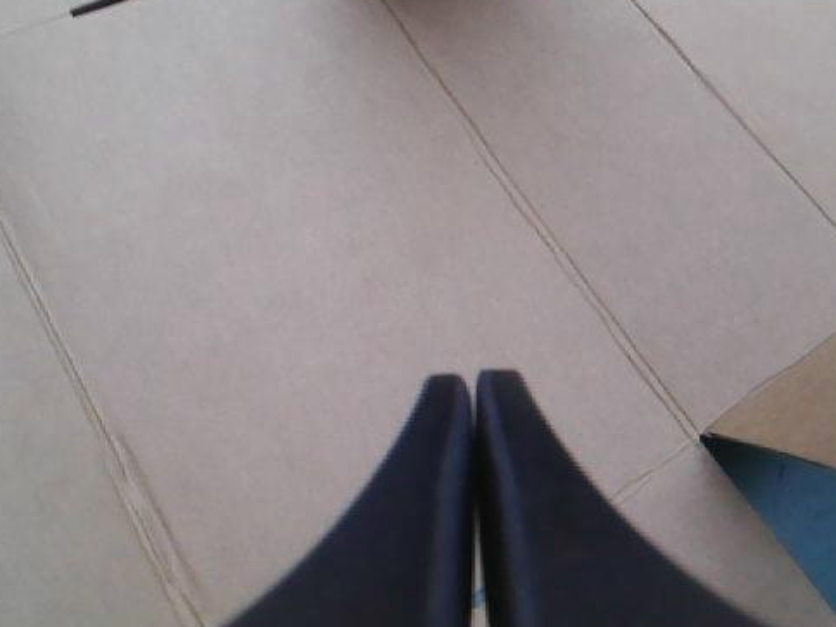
How far does the box located at <437, 152> sit to either side of the jaws, in mm? Use signs: + is right.
Answer:
-11
Depth to the box located at <437, 152>, please. [mm]
Answer:
363
